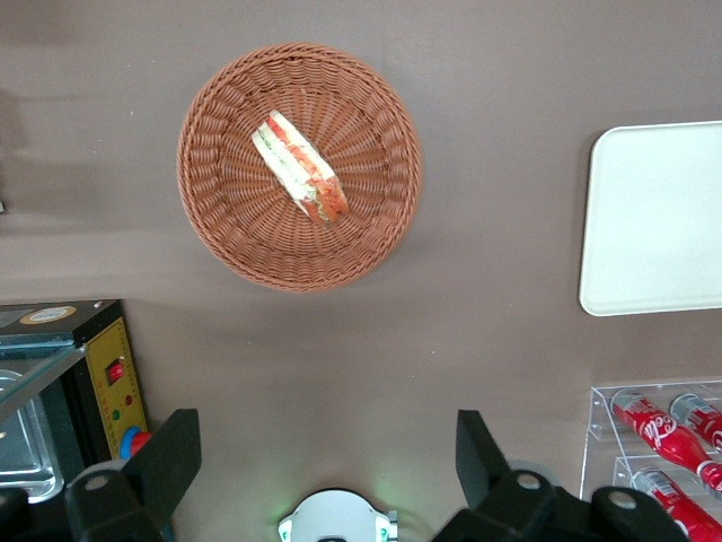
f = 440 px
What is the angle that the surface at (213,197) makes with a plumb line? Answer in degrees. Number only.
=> 32
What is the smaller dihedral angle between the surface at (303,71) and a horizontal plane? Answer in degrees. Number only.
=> 58
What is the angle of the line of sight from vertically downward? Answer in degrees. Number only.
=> 16
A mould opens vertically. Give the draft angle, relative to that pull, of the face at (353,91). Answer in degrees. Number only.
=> 34
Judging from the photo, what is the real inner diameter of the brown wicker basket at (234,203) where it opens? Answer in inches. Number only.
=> 10.8
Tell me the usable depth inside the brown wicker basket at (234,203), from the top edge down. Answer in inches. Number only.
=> 1.9
